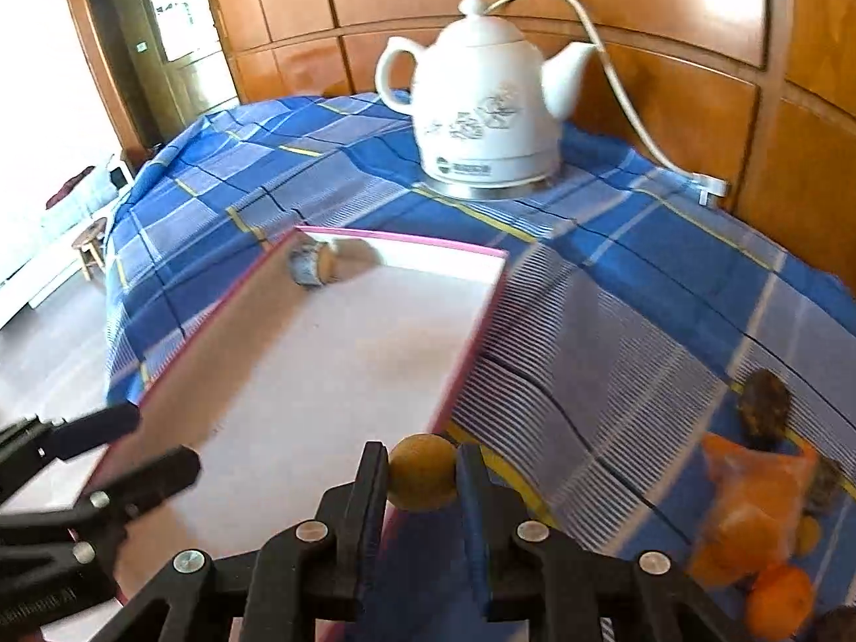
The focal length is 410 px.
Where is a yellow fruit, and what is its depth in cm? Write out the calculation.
Pixel: (423, 460)
Edges: (422, 433), (422, 510)
Size in the image = 510 − 433 = 77 px
True size ≈ 2.4 cm
Depth = focal length × true size ÷ size in the image = 410 × 2.4 ÷ 77 = 12.8 cm
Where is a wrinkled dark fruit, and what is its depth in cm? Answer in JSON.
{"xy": [764, 404], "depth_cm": 16.8}
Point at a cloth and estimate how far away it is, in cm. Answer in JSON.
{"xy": [643, 303], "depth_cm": 25.5}
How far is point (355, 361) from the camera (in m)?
0.257
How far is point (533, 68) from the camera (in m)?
0.286
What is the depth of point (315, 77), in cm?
81.1
